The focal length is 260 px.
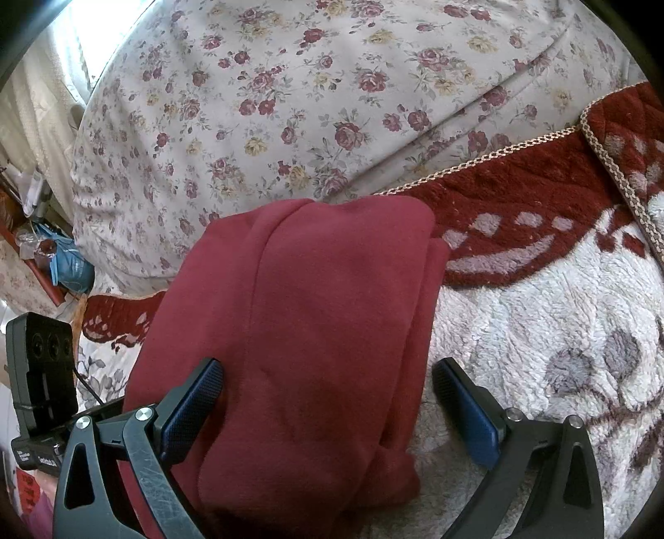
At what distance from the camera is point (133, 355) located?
0.309m

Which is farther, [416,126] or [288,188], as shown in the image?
[288,188]

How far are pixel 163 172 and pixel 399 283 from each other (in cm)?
37.6

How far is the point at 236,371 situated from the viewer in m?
0.108

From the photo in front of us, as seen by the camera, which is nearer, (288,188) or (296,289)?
(296,289)

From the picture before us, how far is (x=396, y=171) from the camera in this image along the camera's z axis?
212mm

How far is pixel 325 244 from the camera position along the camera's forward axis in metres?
0.120

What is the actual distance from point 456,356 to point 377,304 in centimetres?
4.5

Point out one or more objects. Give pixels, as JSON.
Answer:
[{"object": "blue bag", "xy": [68, 265]}]

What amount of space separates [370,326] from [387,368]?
1.8 cm

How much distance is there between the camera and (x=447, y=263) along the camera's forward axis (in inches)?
5.52

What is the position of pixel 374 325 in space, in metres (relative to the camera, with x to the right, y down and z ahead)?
(0.019, 0.016, 0.099)

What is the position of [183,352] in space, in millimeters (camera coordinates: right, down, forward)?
(-87, 40, 133)

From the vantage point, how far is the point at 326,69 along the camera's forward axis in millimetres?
185

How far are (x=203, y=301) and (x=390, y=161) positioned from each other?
0.194m

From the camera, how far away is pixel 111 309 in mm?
472

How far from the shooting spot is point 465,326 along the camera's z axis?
11.0 centimetres

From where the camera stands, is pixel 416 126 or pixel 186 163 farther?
pixel 186 163
